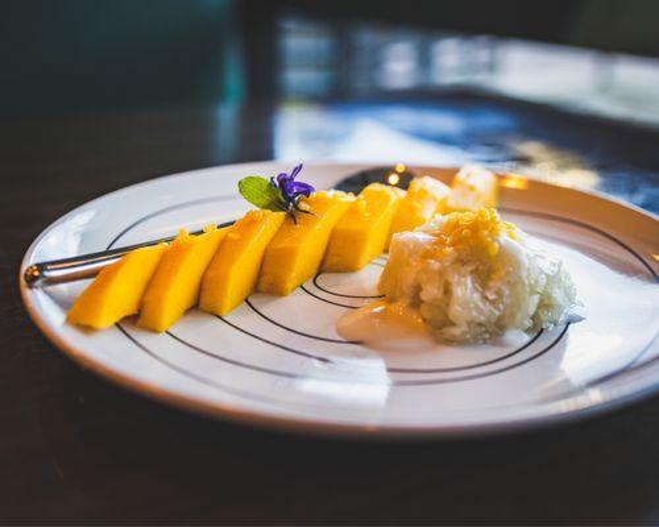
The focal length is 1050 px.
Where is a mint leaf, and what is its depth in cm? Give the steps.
Position in the image: (261, 193)
Edges: (239, 181), (285, 208)
Apparent span = √((285 − 239)² + (208 − 181)²) = 53 px
Real span ≈ 2.1 cm
Depth = focal length × real span ÷ apparent span = 1050 × 2.1 ÷ 53 = 41.6 cm
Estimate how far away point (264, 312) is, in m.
0.384
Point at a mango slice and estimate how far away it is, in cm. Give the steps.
Position in the image: (178, 278)
Edges: (146, 328), (212, 225)
Apparent span = √((212 − 146)² + (328 − 225)²) = 122 px
Real span ≈ 4.3 cm
Depth = focal length × real span ÷ apparent span = 1050 × 4.3 ÷ 122 = 37.0 cm
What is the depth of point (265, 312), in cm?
38.4
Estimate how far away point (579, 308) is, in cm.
38.7
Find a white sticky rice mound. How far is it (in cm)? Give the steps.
Position in the image: (477, 285)
Edges: (382, 274), (575, 298)
Apparent span = √((575 − 382)² + (298 − 274)²) = 194 px
Real span ≈ 6.9 cm
Depth = focal length × real span ÷ apparent span = 1050 × 6.9 ÷ 194 = 37.3 cm
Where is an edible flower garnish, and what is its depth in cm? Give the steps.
Position in the image: (277, 193)
Edges: (239, 187), (309, 195)
Apparent span = √((309 − 239)² + (195 − 187)²) = 70 px
Real span ≈ 2.8 cm
Depth = focal length × real span ÷ apparent span = 1050 × 2.8 ÷ 70 = 42.0 cm
